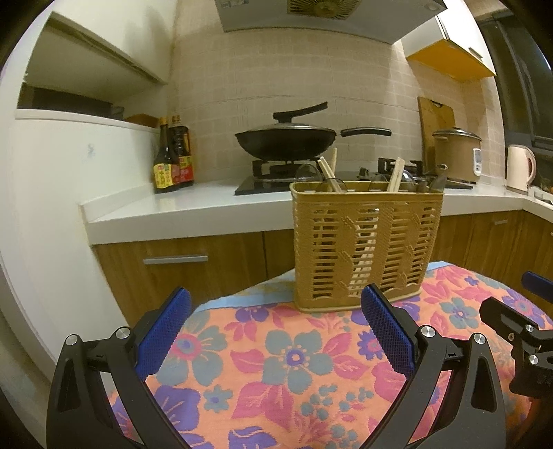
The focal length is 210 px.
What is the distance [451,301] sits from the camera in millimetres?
210

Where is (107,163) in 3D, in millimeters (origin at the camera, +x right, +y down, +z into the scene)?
(-443, -172, 408)

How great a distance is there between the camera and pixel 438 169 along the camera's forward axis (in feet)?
2.489

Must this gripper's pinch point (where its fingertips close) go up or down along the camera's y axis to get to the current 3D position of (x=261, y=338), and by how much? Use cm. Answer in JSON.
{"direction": "down", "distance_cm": 8.3}

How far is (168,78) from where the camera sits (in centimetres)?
70.7

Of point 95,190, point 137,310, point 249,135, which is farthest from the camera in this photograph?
point 249,135

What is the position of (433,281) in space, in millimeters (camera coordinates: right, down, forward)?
(249, 83, 259)

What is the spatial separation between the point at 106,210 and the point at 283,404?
0.541 meters

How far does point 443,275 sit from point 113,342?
15.87 inches

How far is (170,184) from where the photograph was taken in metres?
0.636

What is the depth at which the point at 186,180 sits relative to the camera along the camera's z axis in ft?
2.405

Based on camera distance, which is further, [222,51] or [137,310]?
[222,51]

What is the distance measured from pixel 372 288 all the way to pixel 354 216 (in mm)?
112

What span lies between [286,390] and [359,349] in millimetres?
86

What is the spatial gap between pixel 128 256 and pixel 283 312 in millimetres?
342

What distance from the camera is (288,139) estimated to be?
20.13 inches

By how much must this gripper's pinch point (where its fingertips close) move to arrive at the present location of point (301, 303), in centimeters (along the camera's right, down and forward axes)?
(3.1, 5.5, 11.4)

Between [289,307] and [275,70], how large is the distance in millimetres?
953

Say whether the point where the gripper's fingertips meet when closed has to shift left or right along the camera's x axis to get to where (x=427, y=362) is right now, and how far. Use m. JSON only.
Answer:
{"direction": "right", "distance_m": 0.050}

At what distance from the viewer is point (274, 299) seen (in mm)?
270

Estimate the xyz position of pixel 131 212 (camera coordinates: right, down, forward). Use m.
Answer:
(-0.306, -0.035, 0.374)

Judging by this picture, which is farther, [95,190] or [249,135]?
[249,135]

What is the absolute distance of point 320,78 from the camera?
0.780m

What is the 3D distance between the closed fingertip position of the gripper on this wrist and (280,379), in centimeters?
10.4

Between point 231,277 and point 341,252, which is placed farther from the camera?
point 231,277

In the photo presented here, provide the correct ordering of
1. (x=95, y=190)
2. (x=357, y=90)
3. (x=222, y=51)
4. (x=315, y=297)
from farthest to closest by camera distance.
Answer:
(x=357, y=90) → (x=222, y=51) → (x=95, y=190) → (x=315, y=297)

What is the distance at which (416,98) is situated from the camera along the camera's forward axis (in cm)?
80.7
